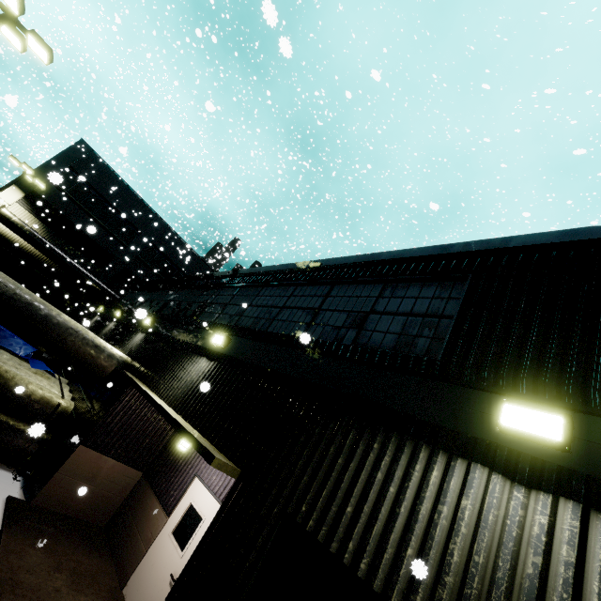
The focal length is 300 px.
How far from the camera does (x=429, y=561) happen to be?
2422 mm

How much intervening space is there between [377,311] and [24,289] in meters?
9.60

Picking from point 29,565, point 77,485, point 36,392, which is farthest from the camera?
point 36,392

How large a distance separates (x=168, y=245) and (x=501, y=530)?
3112 centimetres

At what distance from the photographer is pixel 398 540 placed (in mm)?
2629

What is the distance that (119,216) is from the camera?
26.4 m

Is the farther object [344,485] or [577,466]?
[344,485]

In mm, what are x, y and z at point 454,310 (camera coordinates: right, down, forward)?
(2110, 135, 4105)

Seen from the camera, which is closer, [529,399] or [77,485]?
[529,399]

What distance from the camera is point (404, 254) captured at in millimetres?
5133

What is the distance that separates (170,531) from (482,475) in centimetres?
721

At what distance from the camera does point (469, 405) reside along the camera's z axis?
3.04m

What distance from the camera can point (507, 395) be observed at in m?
2.88

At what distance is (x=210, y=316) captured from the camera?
905 cm

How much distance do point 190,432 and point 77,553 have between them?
5.31 metres

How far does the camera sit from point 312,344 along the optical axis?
515 cm

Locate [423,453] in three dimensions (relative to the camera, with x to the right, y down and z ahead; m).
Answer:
(1.23, 1.52, 2.98)

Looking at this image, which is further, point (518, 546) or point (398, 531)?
point (398, 531)

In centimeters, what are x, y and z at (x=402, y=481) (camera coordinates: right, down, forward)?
(99, 176, 293)

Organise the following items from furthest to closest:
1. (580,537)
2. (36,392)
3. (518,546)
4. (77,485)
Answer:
(36,392)
(77,485)
(518,546)
(580,537)

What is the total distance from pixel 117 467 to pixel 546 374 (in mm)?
10124

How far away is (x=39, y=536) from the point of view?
6.46 m

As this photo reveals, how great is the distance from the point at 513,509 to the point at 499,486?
0.17 metres
